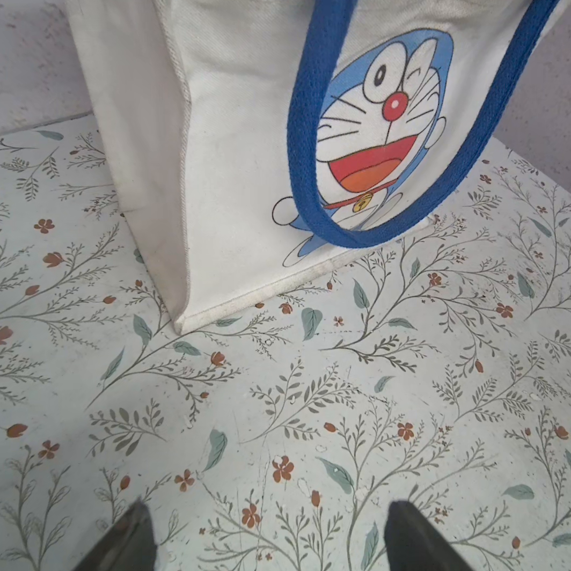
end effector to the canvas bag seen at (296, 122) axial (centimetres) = 13.2
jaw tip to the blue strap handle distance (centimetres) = 24.0
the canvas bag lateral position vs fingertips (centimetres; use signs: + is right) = 0.8
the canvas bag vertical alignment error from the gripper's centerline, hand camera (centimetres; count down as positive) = -8.7
